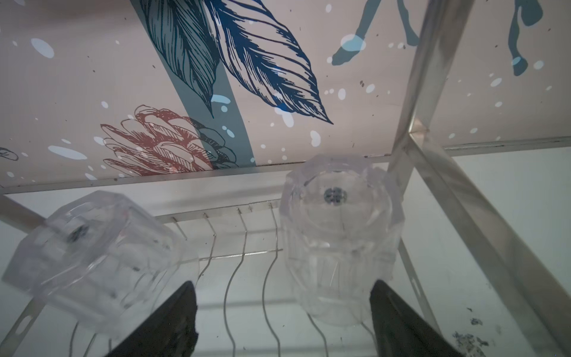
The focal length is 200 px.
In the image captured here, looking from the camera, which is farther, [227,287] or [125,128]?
[125,128]

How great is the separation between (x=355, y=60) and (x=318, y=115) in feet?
0.274

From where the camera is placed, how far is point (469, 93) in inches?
10.81

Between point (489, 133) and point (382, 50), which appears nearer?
point (382, 50)

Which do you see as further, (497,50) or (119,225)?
(497,50)

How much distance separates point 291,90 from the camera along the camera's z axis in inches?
11.38

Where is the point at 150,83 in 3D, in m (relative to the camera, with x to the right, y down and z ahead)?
(-0.197, -0.127, 0.294)

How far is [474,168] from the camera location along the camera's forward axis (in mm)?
275

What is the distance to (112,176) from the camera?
1.397 ft

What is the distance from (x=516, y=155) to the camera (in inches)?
10.96

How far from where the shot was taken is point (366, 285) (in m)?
0.170

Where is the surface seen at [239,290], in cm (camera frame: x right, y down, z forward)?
(-5.1, 12.0, 22.4)

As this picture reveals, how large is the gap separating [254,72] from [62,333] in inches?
14.50

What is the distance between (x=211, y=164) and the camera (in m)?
0.386

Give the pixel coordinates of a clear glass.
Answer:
(339, 247)

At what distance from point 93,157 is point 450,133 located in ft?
2.109

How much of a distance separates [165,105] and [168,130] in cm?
4.4

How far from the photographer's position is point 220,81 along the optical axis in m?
0.287
